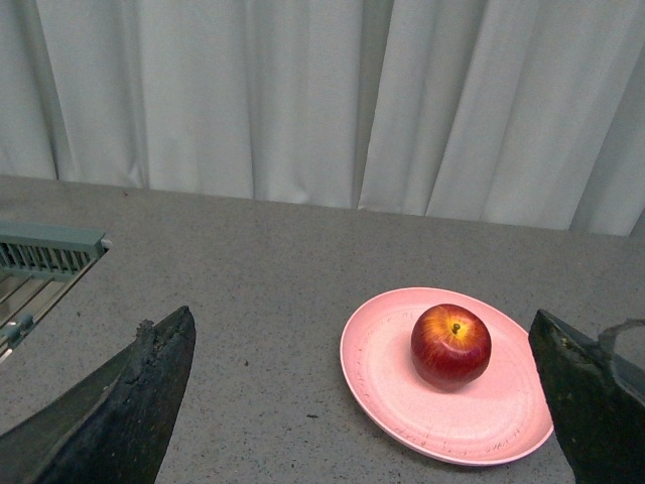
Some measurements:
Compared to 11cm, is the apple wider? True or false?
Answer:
false
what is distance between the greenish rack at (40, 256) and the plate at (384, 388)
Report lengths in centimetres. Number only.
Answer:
59.0
